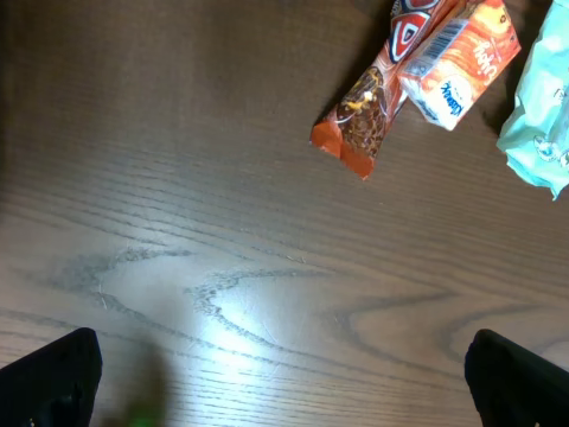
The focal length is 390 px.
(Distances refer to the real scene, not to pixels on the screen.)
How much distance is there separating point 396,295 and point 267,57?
0.211 meters

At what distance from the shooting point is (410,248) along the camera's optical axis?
1.021 ft

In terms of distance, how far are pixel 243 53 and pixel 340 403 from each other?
29.6cm

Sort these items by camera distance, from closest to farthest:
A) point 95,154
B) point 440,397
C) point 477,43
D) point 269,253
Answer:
point 477,43 < point 95,154 < point 269,253 < point 440,397

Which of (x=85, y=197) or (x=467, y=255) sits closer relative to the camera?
(x=85, y=197)

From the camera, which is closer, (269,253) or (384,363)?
(269,253)

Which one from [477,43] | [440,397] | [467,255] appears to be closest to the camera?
[477,43]

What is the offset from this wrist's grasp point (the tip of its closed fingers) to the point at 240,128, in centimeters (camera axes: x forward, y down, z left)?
(17.2, -9.3, 2.9)

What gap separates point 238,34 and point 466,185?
206 mm

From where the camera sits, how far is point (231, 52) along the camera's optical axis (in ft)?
0.836

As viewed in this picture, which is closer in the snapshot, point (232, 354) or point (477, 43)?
point (477, 43)

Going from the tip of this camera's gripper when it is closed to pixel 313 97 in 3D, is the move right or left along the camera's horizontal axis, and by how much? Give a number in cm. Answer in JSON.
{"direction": "right", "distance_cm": 2.2}

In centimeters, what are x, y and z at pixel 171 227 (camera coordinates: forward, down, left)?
(27.7, 1.0, 8.2)

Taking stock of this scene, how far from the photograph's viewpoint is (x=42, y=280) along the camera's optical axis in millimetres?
272

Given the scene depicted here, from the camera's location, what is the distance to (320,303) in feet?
1.019

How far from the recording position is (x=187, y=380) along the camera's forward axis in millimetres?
309

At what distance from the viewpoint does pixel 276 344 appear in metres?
0.313

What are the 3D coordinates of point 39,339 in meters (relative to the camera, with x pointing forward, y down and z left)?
(0.282, 0.094, 0.182)

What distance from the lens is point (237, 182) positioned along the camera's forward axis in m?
0.276

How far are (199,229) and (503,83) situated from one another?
25.3 centimetres

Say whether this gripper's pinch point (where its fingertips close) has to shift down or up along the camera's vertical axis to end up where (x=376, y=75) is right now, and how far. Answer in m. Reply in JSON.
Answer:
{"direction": "up", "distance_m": 0.120}

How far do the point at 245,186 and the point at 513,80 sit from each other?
0.714 feet

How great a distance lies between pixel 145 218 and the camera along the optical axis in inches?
10.72

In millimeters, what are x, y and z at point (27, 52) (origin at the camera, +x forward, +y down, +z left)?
(236, -100, 160)

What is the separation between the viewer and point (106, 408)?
0.997ft

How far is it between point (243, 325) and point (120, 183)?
14.2cm

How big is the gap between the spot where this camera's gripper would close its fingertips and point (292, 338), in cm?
23.0
